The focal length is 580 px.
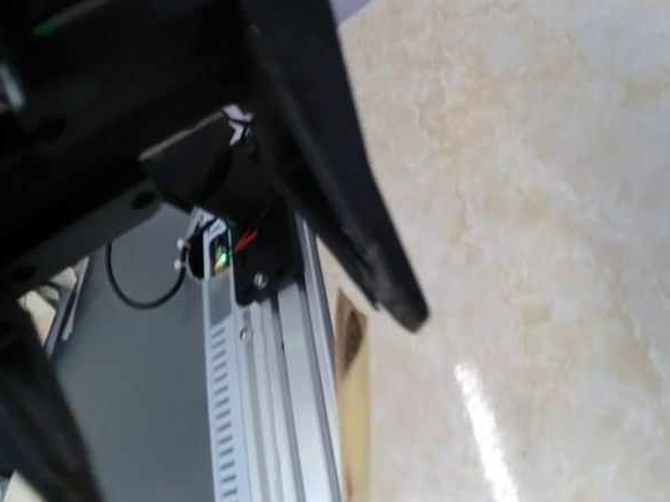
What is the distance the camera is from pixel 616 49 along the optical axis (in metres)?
0.36

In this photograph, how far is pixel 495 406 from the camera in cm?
32.0

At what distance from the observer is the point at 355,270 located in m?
0.14

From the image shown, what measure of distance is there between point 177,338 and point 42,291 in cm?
29.4

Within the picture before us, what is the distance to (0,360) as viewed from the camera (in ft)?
0.43

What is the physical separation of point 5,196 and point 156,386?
429 mm

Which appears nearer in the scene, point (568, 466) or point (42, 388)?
point (42, 388)

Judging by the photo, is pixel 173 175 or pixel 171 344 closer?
pixel 173 175

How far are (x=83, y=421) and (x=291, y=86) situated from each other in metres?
0.59

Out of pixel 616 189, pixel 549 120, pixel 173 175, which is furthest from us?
pixel 173 175

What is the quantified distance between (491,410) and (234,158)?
0.940 feet

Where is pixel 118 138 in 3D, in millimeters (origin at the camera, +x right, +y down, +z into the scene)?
(-54, -28, 138)

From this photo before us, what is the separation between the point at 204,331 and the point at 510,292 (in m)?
0.29

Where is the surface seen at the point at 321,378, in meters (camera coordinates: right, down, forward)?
(-0.009, 0.091, 0.409)

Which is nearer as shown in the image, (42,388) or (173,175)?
(42,388)

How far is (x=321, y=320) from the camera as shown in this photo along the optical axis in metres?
0.43

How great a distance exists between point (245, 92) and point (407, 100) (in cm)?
34.5

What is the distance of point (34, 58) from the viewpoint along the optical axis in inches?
4.20

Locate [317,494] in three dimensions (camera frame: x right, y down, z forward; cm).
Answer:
(-1.2, 16.4, 37.0)

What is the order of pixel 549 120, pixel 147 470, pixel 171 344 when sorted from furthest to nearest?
1. pixel 171 344
2. pixel 147 470
3. pixel 549 120

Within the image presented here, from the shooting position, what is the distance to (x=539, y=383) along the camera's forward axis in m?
0.31

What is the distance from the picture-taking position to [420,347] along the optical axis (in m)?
0.37

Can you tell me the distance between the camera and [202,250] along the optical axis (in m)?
0.57
